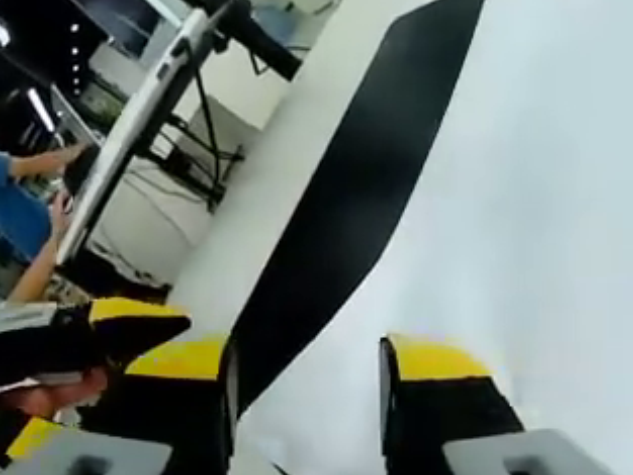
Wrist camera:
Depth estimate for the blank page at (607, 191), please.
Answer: About 0.118 m.
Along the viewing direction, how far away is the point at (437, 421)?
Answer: About 0.078 m.
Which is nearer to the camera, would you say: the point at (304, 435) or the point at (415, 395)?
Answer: The point at (415, 395).
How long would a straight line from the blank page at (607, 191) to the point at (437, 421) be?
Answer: About 0.096 m.
